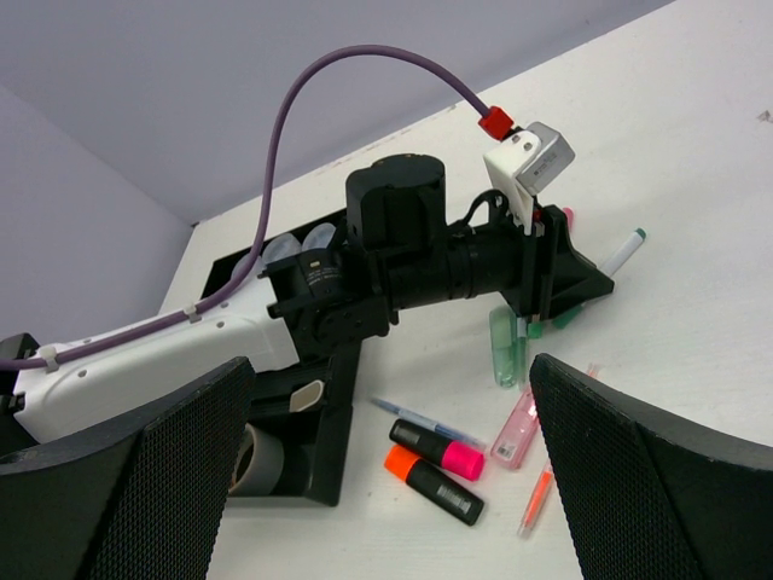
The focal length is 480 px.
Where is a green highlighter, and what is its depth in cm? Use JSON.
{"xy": [509, 329], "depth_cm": 46.5}
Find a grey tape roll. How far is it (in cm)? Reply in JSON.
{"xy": [259, 465], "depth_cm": 52.1}
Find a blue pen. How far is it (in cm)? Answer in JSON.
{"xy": [390, 407], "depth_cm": 50.5}
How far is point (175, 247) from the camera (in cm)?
107.8
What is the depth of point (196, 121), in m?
0.86
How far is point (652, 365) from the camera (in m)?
0.39
